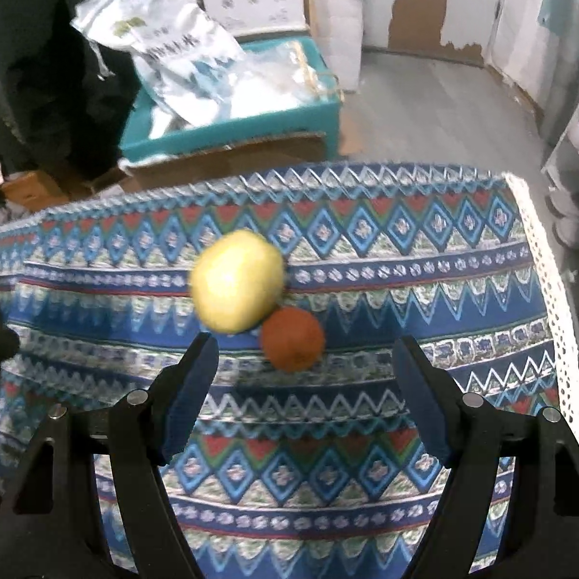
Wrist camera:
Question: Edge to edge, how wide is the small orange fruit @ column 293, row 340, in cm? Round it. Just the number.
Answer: 5

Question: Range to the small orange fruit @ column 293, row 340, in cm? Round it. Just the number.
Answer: 20

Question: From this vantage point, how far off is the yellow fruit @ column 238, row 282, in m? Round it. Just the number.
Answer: 0.20

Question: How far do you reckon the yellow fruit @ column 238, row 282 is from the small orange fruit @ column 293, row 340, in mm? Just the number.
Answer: 54

